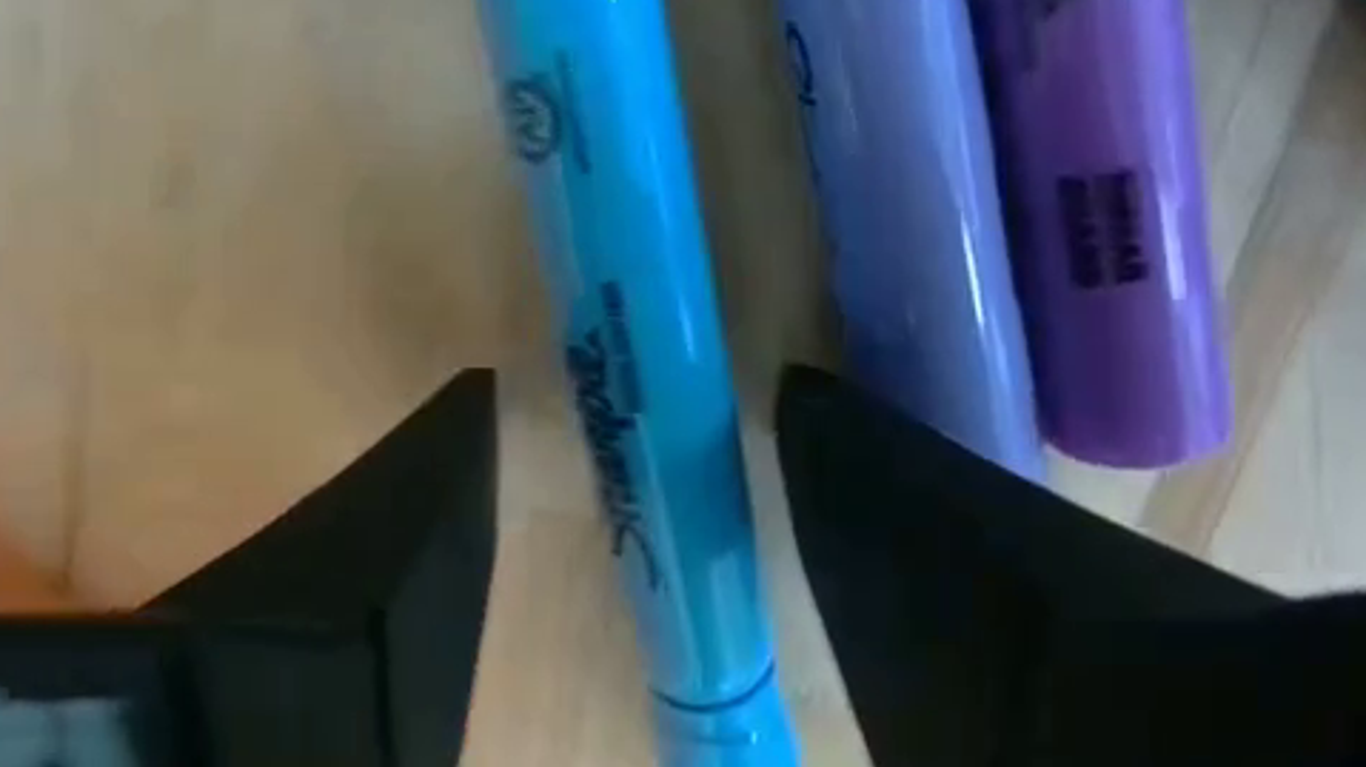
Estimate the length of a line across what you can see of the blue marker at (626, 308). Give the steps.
Real size ~ 1.6 cm
Endpoints: (554, 321), (717, 292)
Size in the image = sqrt((717 - 554)**2 + (321 - 292)**2) = 166 px
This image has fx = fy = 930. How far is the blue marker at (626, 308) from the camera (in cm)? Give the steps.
Distance from the camera = focal length * real size / size in the image = 930 * 1.6 / 166 = 9.0 cm
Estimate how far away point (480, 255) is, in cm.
10.7
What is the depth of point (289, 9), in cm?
10.2
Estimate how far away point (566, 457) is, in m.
0.113
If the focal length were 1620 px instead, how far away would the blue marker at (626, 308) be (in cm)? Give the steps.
Distance from the camera = focal length * real size / size in the image = 1620 * 1.6 / 166 = 15.6 cm
